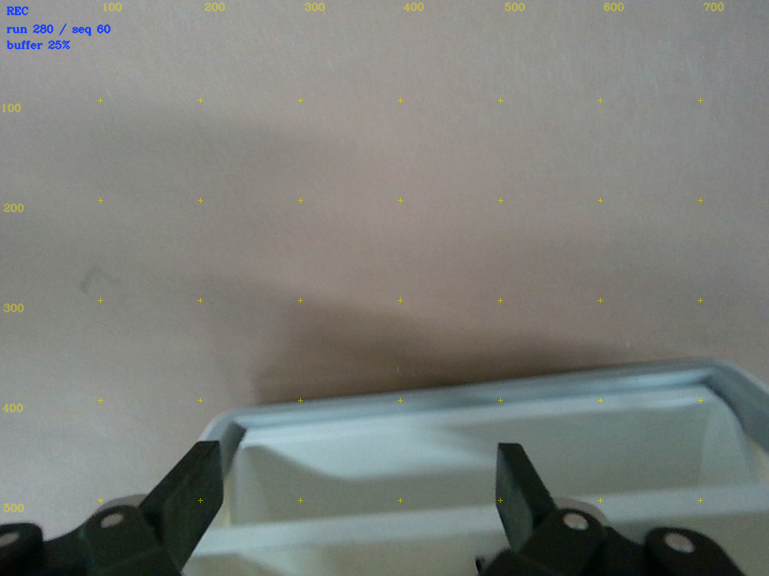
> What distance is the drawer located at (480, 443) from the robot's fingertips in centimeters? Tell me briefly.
The Euclidean distance from the gripper fingertips to the drawer located at (480, 443) is 11 cm.
